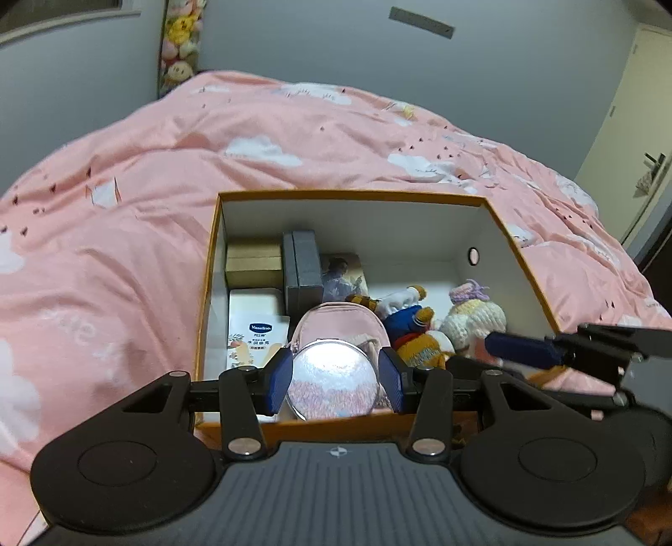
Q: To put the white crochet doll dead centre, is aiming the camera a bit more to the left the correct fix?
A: no
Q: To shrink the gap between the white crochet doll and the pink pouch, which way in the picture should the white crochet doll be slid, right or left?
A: left
